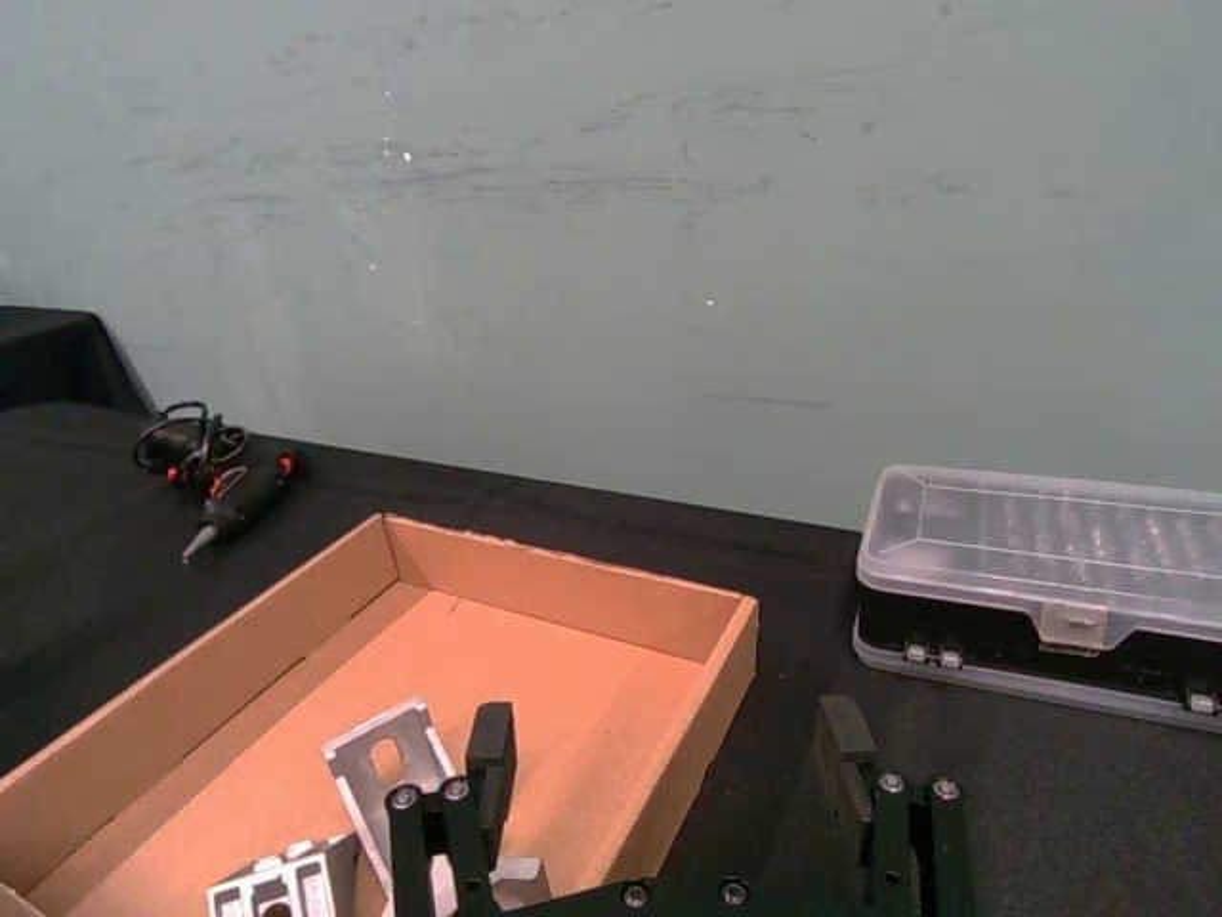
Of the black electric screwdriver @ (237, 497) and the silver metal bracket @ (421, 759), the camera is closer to the silver metal bracket.
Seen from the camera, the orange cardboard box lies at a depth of 31.5 centimeters.
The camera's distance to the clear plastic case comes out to 26.8 centimeters.
